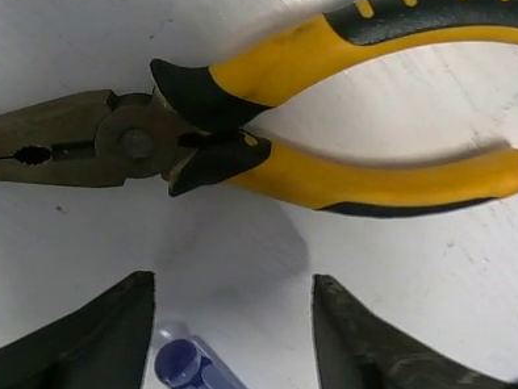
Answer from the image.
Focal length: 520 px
The gripper must shift which way to line up with the pliers, left or right?
[A] left [B] right
A
How much does the wrist need to advance for the fingertips to be even with the pliers, in millimetres?
9mm
